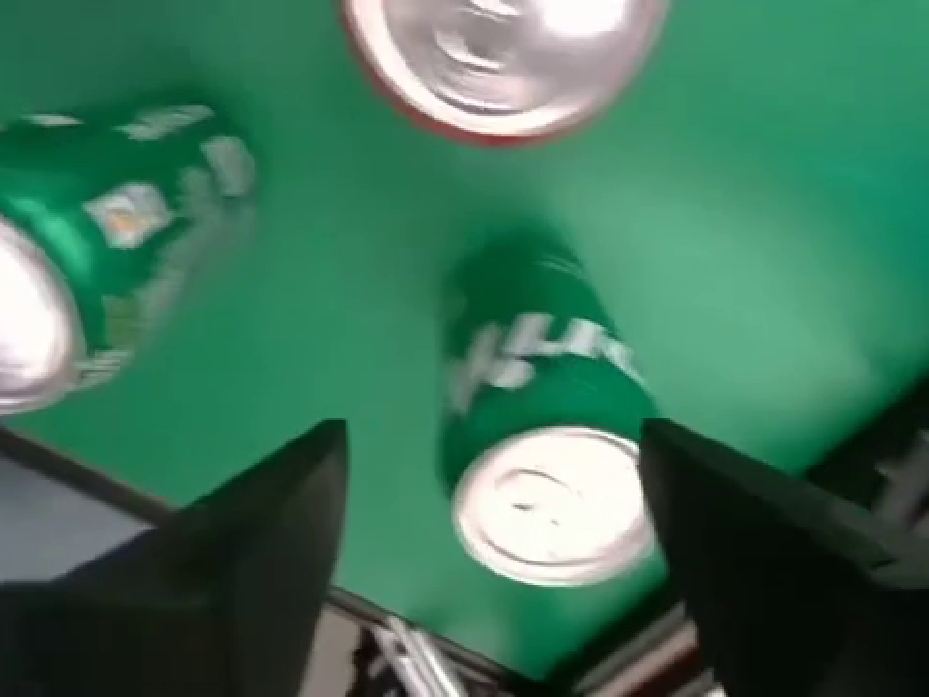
Would translating the gripper in the image's +x direction increase its horizontal distance from the green can located at (24,233)?
Yes
To reach the green can located at (24,233), which way would the silver-topped can located at (502,68) need to slide across the image, right or left?
left
can you tell me if the green can located at (24,233) is down or up from the silver-topped can located at (502,68) in the picture?
down
